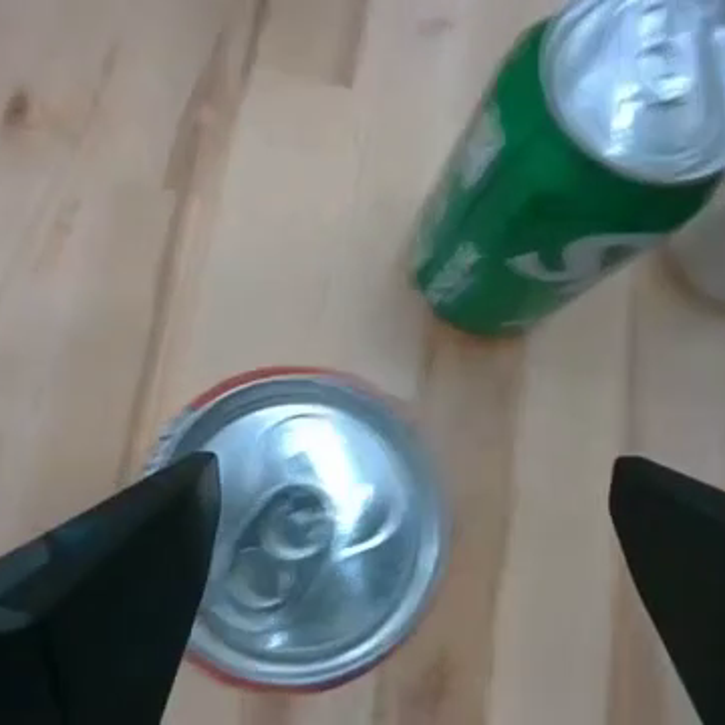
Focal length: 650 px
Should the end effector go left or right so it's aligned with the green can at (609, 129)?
right
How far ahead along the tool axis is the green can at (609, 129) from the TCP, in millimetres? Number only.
57
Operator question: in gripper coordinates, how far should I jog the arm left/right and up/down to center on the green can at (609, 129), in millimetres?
45 right / 56 up
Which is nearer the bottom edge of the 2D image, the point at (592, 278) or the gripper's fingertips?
the gripper's fingertips
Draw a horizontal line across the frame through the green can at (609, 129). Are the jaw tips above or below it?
below
